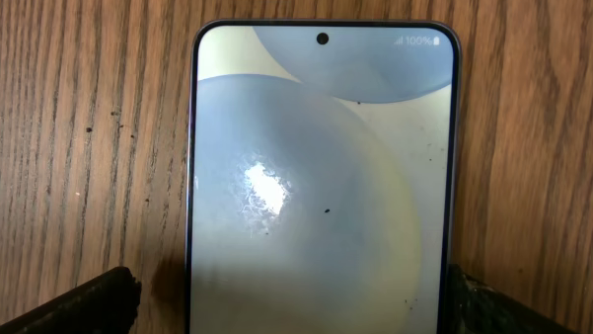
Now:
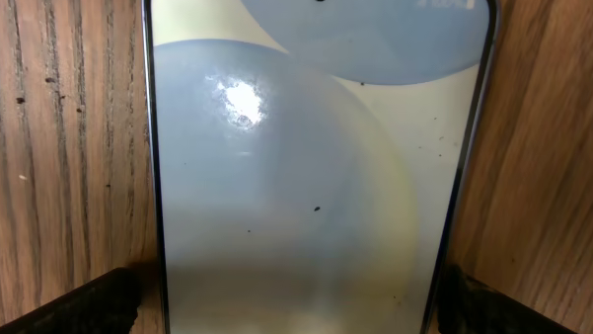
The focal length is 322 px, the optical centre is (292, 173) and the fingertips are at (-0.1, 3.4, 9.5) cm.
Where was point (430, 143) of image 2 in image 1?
[420, 150]
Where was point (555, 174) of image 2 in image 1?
[540, 181]
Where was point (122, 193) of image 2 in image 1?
[158, 206]
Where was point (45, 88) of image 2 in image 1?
[110, 119]
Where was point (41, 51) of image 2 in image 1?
[112, 92]
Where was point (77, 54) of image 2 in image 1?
[137, 94]
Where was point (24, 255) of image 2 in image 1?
[65, 267]
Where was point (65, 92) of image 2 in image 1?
[124, 122]
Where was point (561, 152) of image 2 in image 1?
[542, 161]
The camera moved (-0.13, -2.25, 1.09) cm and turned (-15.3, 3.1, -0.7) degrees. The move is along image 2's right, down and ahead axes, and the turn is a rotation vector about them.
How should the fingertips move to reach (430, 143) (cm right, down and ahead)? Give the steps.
Match in image 1: (420, 150)
Lens distortion: small
Without the rotation = (420, 150) rotated by (15.3, -3.1, 0.7) degrees = (407, 63)
Parallax in y = 63 - 143 = -80 px
Pixels from centre = 63 - 173 = -110 px
Depth = (focal length * move down - pixels from centre * move ahead) / parallax = (322 * (-2.25) - (-110) * 1.09) / (-80) = (-724.5 - (-119.9)) / (-80) = -604.6 / (-80) = 7.6 cm
Right of the camera = (x - centre x) * depth / focal length = (430 - 292) * 7.6 / 322 = 3.3 cm
Down from the camera = (y - centre y) * depth / focal length = (143 - 173) * 7.6 / 322 = -0.7 cm
From the fingertips = (right, down, depth) - fingertips = (3.3, -0.7, 7.6) - (-0.1, 3.4, 9.5) = (3.4, -4.1, -1.9) cm
Between the fingers? no
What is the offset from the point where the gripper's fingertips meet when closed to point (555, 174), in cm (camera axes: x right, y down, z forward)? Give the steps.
Match in image 1: (540, 181)
Lens distortion: small
Without the rotation = (540, 181) rotated by (15.3, -3.1, 0.7) degrees = (520, 98)
Parallax in y = 98 - 174 = -76 px
Pixels from centre = 98 - 173 = -75 px
Depth = (focal length * move down - pixels from centre * move ahead) / parallax = (322 * (-2.25) - (-75) * 1.09) / (-76) = (-724.5 - (-81.75)) / (-76) = -642.75 / (-76) = 8.5 cm
Right of the camera = (x - centre x) * depth / focal length = (555 - 292) * 8.5 / 322 = 6.9 cm
Down from the camera = (y - centre y) * depth / focal length = (174 - 173) * 8.5 / 322 = 0.0 cm
From the fingertips = (right, down, depth) - fingertips = (6.9, 0.0, 8.5) - (-0.1, 3.4, 9.5) = (7.0, -3.4, -1.0) cm
Between the fingers? no
